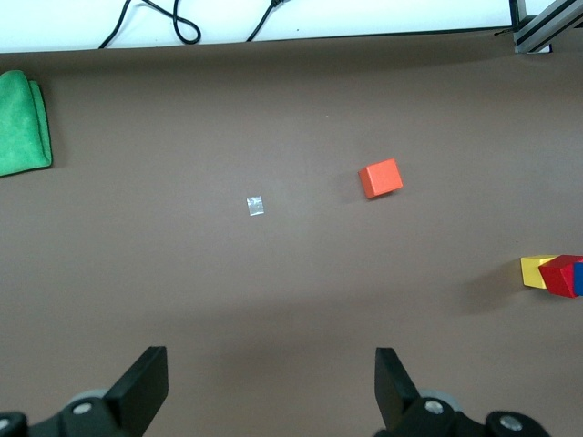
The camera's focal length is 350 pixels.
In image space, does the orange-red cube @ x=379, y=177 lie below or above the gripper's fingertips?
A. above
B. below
A
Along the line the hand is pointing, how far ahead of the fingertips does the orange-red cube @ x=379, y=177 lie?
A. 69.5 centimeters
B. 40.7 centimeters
B
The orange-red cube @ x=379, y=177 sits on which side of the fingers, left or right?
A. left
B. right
B
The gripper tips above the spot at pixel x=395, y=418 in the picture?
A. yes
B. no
A
